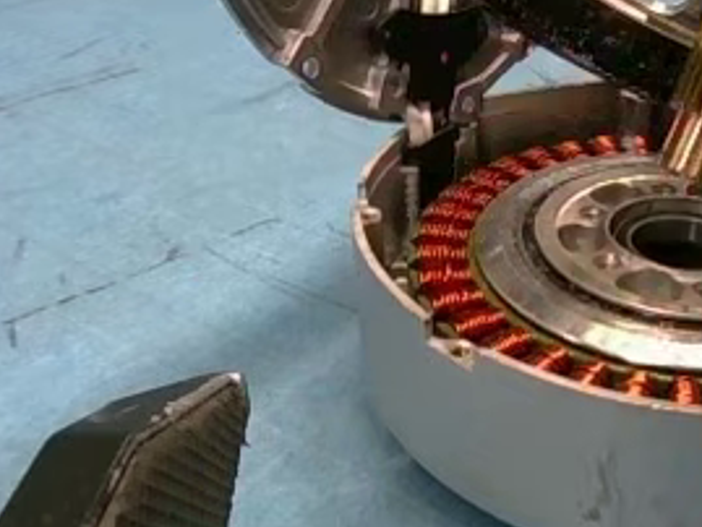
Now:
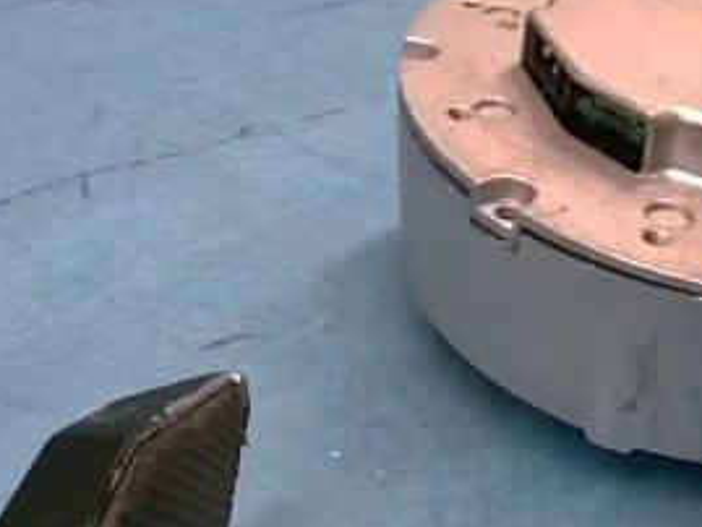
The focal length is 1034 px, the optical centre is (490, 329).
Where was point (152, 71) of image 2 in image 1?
[73, 190]
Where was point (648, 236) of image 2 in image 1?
moved
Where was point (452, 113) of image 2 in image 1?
moved
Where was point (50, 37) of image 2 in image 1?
out of view
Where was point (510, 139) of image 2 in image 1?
moved
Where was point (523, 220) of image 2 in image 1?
moved
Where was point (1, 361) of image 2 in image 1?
out of view
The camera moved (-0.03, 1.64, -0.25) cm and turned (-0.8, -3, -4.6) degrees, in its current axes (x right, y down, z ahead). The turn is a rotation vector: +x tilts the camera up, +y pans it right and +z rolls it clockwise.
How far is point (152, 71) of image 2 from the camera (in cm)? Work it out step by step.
In image 1: (73, 190)
Lens distortion: small
Corrected for the turn = (73, 190) rotated by (0.8, 3, 4.6) degrees = (147, 148)
Disparity in y = 148 − 71 = 77 px
Pixels from centre = 148 − 329 = -181 px
Depth = (focal length × move down − pixels from centre × move ahead) / disparity = (1034 × 1.64 − (-181) × (-0.25)) / 77 = (1695.76 − 45.25) / 77 = 1650.51 / 77 = 21.4 cm
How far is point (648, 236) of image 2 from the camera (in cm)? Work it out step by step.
In image 1: it moved, so can't triangulate
Estimated depth ≈ 11.3 cm
